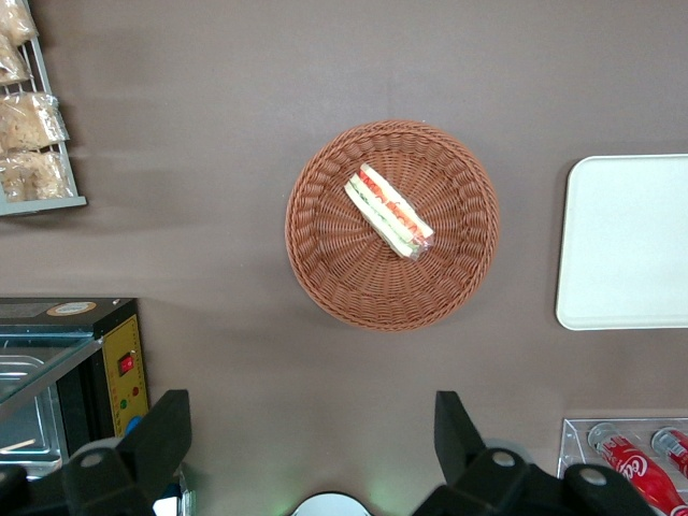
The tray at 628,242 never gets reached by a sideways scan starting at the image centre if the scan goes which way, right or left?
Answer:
left
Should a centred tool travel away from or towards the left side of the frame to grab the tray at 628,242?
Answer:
away from
